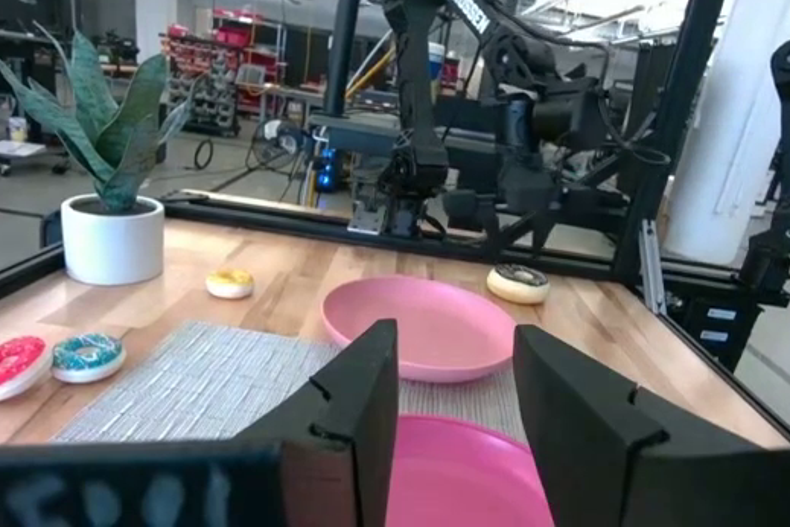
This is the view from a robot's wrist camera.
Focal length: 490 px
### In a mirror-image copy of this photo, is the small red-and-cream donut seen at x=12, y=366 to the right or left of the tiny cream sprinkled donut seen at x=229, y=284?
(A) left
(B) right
B

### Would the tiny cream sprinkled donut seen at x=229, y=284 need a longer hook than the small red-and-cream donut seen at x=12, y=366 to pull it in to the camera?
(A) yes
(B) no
A

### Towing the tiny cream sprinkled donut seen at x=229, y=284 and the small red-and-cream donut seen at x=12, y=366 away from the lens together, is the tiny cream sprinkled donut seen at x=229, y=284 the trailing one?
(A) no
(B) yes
A

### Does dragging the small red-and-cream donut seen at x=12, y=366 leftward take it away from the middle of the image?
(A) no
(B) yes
B

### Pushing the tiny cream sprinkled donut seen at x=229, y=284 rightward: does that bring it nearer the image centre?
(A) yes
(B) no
A

